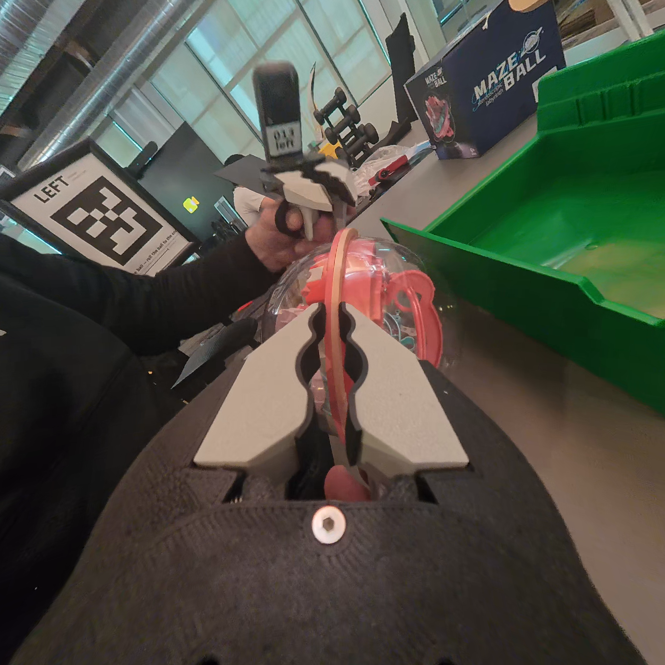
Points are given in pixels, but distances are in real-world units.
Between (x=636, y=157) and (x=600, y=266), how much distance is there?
127mm

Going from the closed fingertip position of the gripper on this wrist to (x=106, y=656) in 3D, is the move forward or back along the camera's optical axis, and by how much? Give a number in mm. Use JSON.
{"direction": "back", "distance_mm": 116}

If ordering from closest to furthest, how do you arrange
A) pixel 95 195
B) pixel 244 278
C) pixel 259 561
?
pixel 259 561
pixel 244 278
pixel 95 195

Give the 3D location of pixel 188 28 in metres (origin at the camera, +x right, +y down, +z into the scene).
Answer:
(-1.934, -4.100, 3.759)

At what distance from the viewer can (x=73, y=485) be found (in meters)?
0.22

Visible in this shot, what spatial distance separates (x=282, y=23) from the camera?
3.91 metres

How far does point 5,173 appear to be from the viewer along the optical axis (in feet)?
10.98

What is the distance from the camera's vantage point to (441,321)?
17.9 centimetres

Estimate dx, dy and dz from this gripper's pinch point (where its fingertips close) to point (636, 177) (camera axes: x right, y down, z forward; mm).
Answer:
(279, -127, 104)

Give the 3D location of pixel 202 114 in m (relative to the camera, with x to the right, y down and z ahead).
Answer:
(-1.961, -3.288, 4.208)

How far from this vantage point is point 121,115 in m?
3.87

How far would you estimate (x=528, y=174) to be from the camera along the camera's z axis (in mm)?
330

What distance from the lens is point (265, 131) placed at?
305 millimetres

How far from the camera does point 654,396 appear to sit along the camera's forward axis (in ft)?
0.46

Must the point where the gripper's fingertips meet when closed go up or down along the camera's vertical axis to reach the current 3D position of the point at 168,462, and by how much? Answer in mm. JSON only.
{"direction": "down", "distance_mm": 44}

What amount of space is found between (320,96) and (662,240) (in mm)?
5497

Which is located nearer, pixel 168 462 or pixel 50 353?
pixel 168 462

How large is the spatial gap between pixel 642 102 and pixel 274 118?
32.5 cm

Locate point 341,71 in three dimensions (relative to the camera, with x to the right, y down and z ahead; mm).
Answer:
(135, -3989, 4259)

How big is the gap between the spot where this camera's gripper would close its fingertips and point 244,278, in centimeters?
30.6

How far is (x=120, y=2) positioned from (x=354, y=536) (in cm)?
544.6

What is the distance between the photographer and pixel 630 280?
201 millimetres

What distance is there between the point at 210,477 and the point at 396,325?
0.13m

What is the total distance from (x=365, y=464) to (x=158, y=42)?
5.19 meters

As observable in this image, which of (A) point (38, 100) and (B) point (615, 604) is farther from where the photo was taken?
(A) point (38, 100)

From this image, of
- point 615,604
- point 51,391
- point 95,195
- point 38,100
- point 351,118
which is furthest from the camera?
point 38,100

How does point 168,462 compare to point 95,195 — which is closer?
point 168,462
